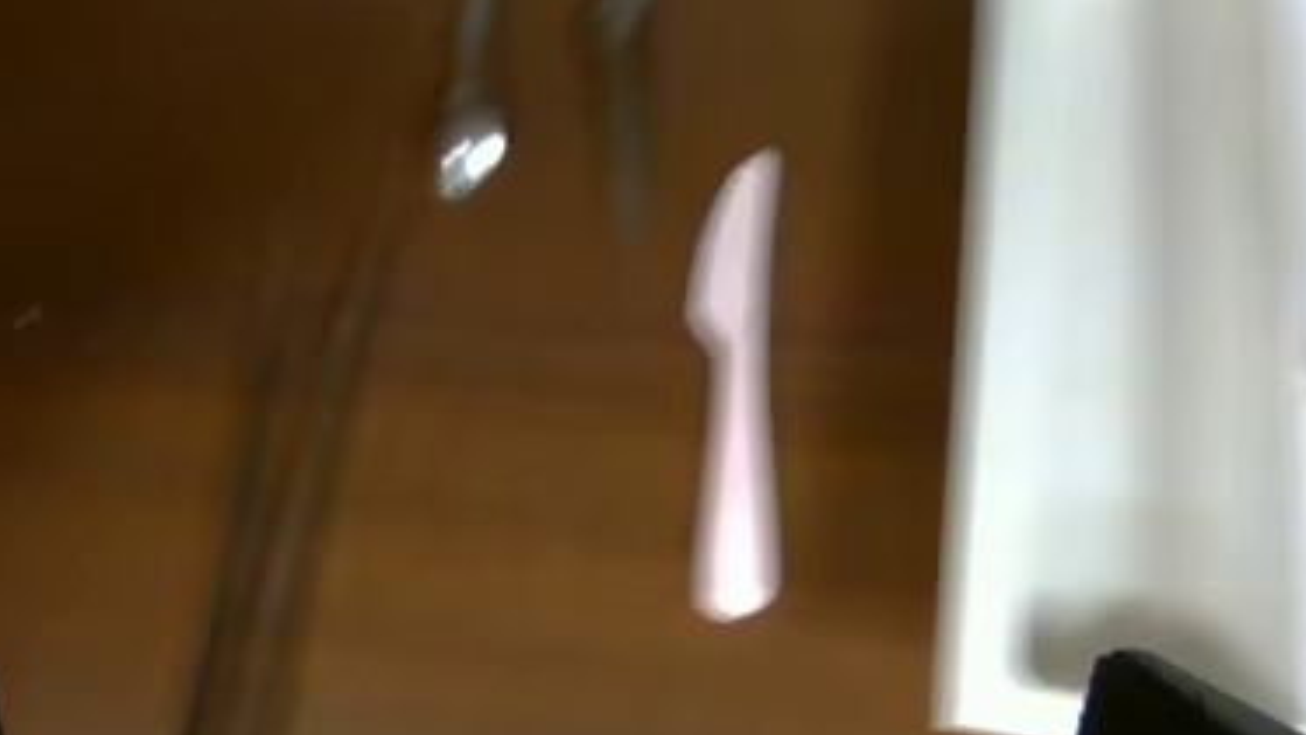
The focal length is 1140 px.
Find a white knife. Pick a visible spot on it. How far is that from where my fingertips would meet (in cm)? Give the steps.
Where the fingertips would meet: pixel (538, 720), depth ≈ 9.5 cm
White knife: pixel (730, 292), depth ≈ 42.4 cm
Ahead = object depth - fingertip depth = 42.4 - 9.5 = 32.9 cm
Right of the fingertips ≈ 6.8 cm
Down from the fingertips ≈ -4.3 cm
Straight-line distance = sqrt(ahead^2 + right^2 + down^2) = sqrt(32.9^2 + 6.8^2 + (-4.3)^2) = 33.9 cm
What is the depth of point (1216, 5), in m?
0.413
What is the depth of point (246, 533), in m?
0.419
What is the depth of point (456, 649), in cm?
38.8
